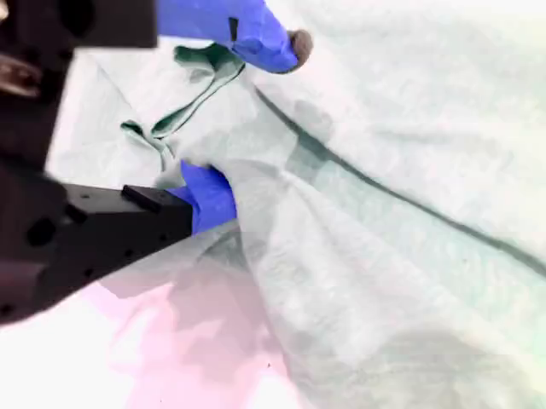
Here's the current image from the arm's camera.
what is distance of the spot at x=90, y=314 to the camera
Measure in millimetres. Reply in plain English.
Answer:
Its depth is about 215 millimeters.
